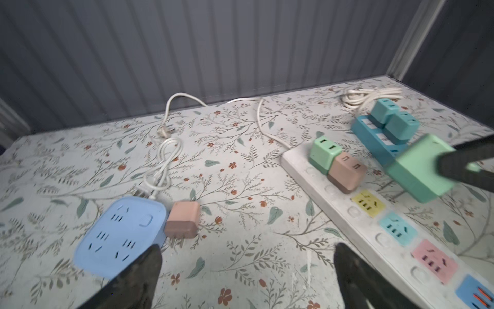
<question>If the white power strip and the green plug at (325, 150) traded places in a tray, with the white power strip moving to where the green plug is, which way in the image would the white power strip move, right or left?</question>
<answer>left</answer>
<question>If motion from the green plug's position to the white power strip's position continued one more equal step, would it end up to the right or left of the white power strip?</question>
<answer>right</answer>
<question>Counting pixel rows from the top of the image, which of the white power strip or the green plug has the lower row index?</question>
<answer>the green plug</answer>
